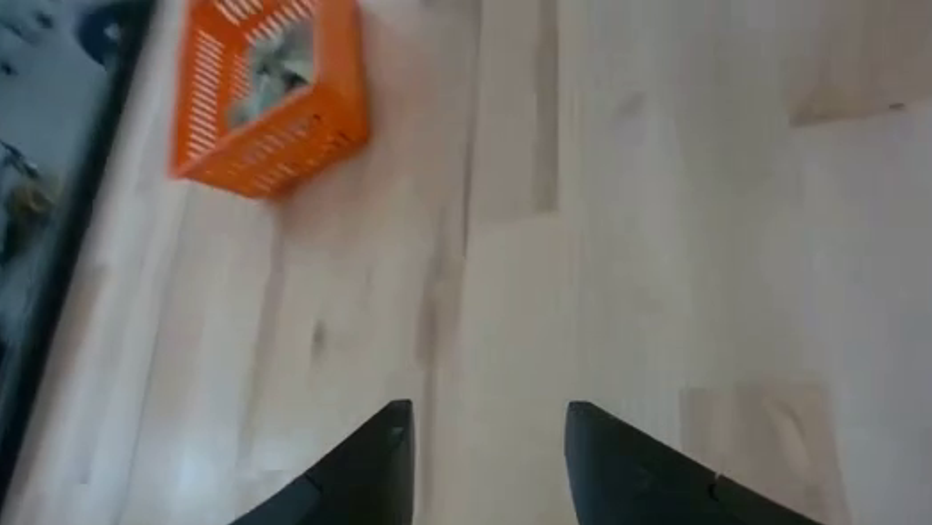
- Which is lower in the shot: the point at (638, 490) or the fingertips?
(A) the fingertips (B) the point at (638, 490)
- (B)
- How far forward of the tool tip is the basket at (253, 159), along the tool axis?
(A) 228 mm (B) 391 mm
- (A)
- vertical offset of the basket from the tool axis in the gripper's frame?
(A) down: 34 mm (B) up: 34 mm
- (B)
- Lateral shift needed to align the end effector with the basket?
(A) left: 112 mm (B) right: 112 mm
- (A)
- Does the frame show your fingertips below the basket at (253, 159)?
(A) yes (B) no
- (A)
